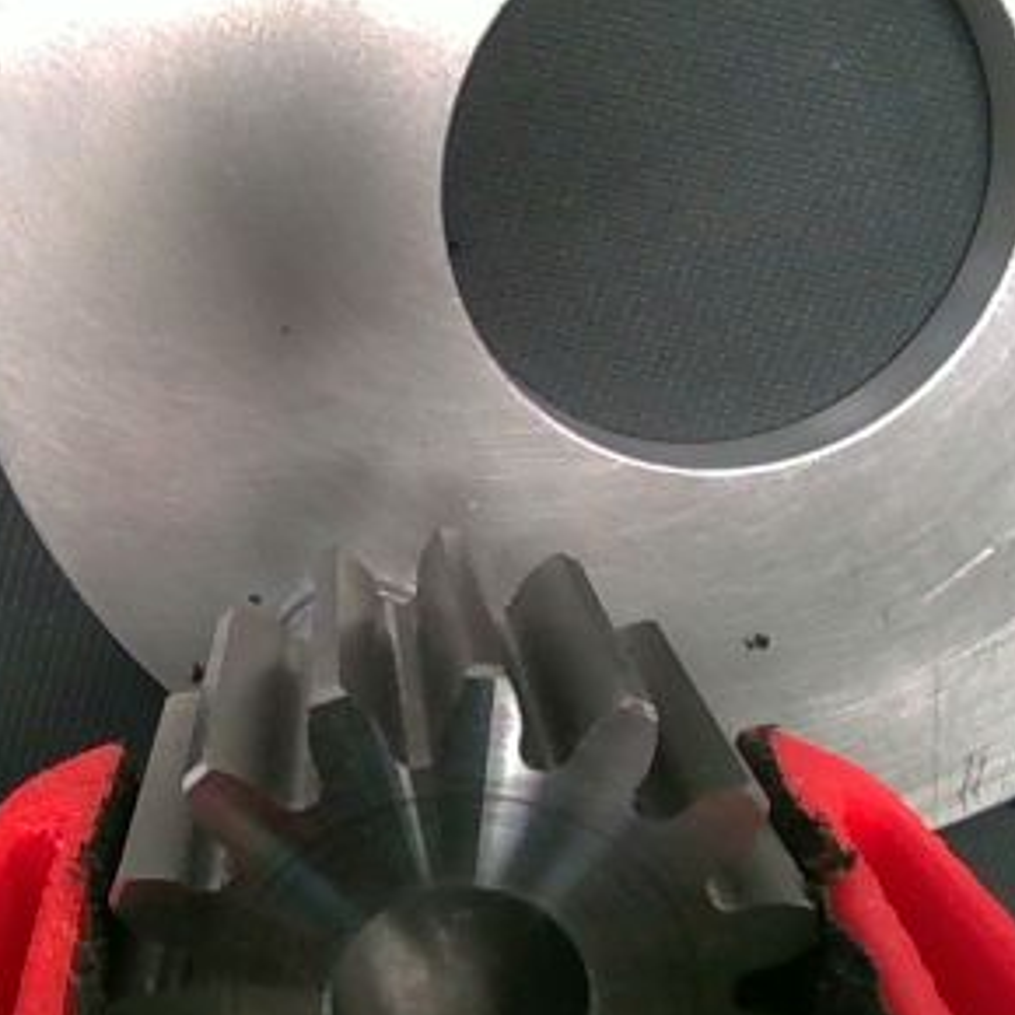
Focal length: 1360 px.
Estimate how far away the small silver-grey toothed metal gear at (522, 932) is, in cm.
8.0
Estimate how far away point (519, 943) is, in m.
0.079
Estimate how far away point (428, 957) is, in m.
0.080
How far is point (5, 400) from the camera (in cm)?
11.2
